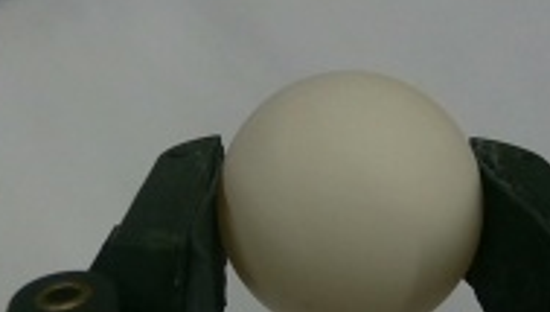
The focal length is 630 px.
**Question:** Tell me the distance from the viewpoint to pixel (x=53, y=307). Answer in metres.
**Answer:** Roughly 0.068 m from the viewpoint.

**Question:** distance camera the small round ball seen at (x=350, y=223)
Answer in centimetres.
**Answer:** About 8.2 cm from the camera.

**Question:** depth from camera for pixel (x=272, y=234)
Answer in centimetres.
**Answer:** 8.5 cm.

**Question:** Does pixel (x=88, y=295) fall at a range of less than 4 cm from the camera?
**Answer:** no

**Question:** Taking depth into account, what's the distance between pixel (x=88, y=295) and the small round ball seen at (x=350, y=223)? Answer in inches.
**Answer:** About 1.3 in.

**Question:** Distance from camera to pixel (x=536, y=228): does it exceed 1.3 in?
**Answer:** yes

